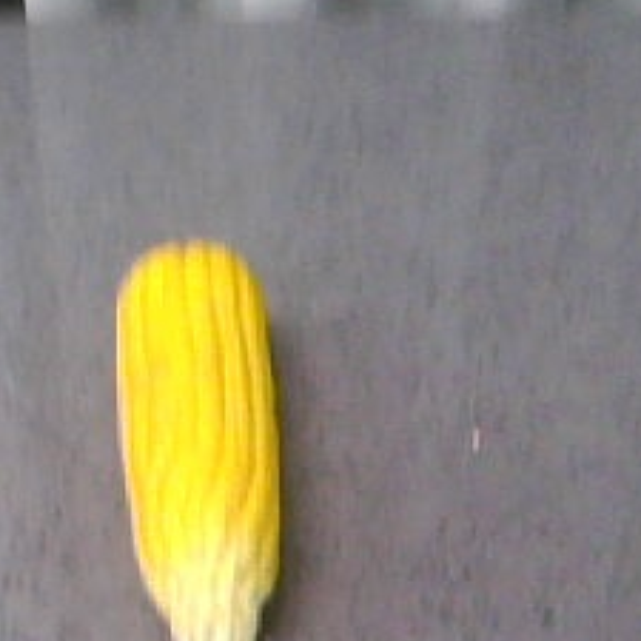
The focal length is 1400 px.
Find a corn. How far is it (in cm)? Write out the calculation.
Pixel: (195, 380)
Opposite edges: (125, 470), (276, 459)
Apparent size = √((276 - 125)² + (470 - 459)²) = 151 px
Real size ≈ 4.5 cm
Depth = focal length · real size / apparent size = 1400 · 4.5 / 151 = 41.7 cm
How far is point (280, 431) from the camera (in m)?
0.476
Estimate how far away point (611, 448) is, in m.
0.468
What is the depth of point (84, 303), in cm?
53.4
